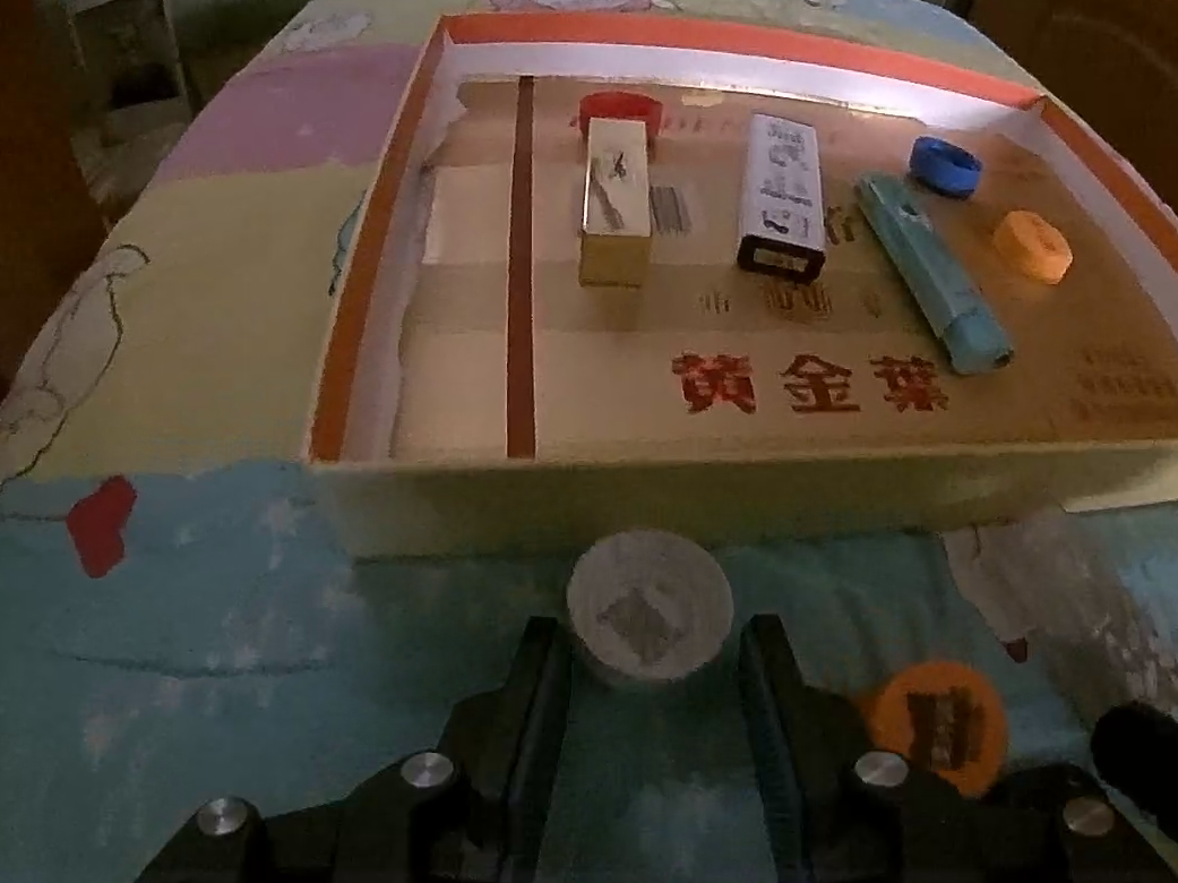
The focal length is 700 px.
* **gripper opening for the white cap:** 3.0 centimetres
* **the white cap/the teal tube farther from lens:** the teal tube
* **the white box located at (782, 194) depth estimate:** 19.9 centimetres
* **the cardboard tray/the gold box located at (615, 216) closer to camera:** the cardboard tray
